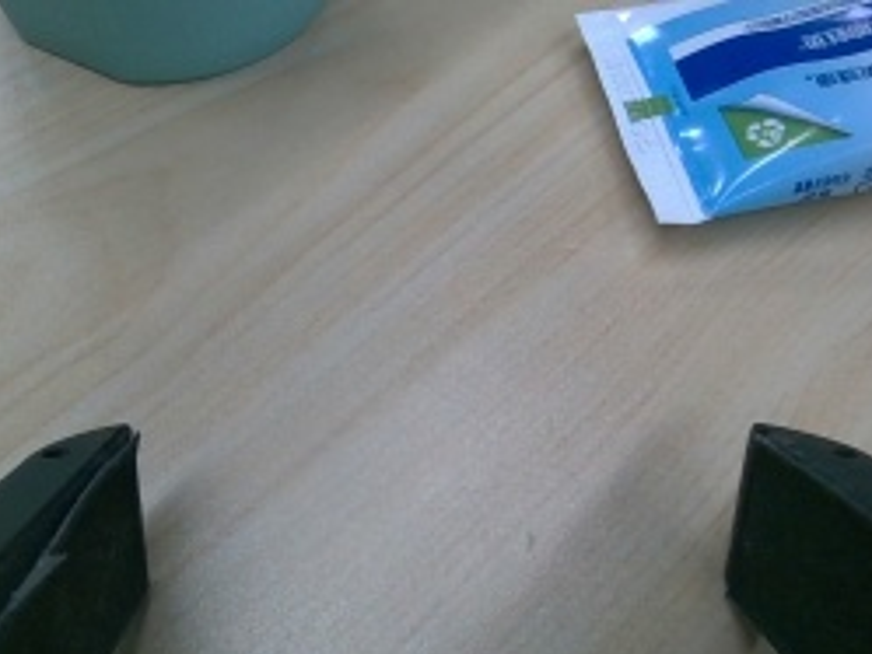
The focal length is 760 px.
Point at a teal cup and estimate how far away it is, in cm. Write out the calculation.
Position in the image: (148, 43)
Edge pixels: (29, 41), (285, 41)
Span in the image = 285 - 29 = 256 px
Actual span ≈ 5.2 cm
Depth = focal length * actual span / span in the image = 760 * 5.2 / 256 = 15.4 cm
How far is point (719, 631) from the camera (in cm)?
10.1
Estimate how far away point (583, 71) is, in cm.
15.4
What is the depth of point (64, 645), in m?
0.07
